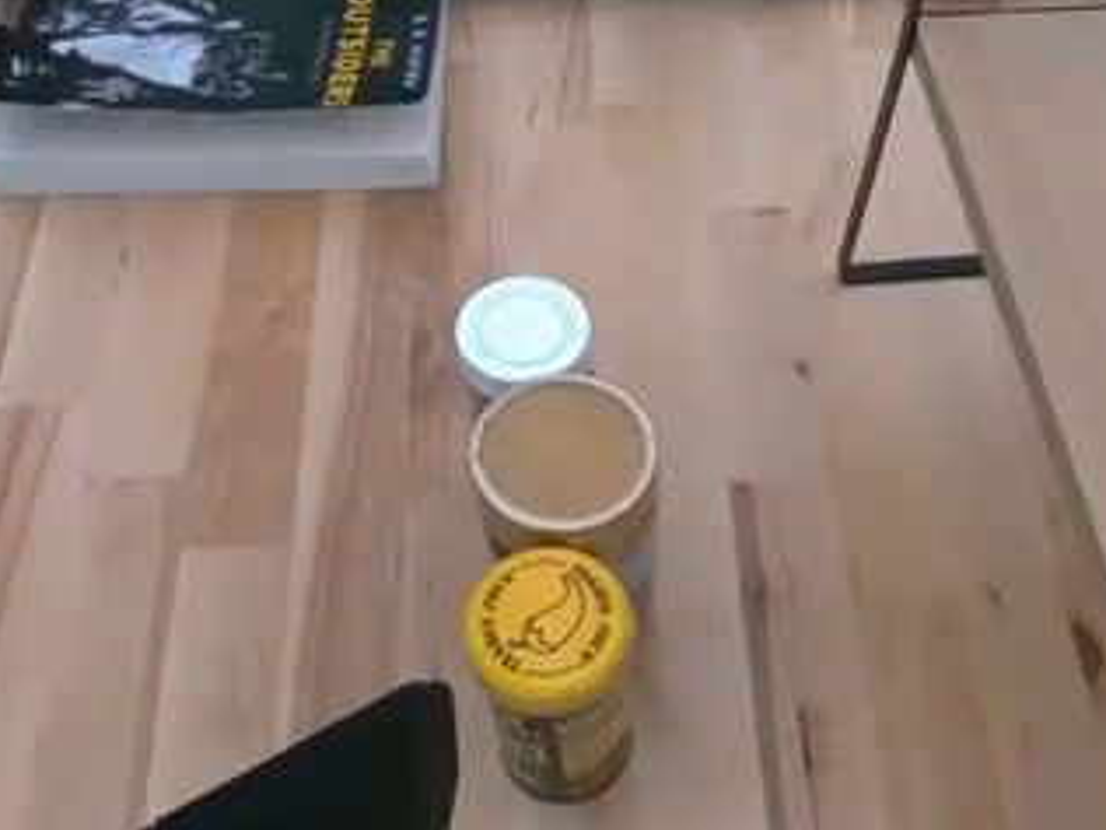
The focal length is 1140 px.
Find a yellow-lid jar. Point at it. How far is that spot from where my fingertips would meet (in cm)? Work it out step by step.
Where the fingertips would meet: pixel (824, 746), depth ≈ 10.9 cm
Yellow-lid jar: pixel (547, 607), depth ≈ 32.7 cm
Forward = object depth − fingertip depth = 32.7 − 10.9 = 21.8 cm
Right of the fingertips ≈ -5.8 cm
Down from the fingertips ≈ -0.3 cm
Total distance = √(forward² + right² + down²) = √(21.8² + (-5.8)² + (-0.3)²) = 22.6 cm
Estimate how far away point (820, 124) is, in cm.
58.5
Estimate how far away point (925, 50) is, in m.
0.397
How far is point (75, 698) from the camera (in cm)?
42.0
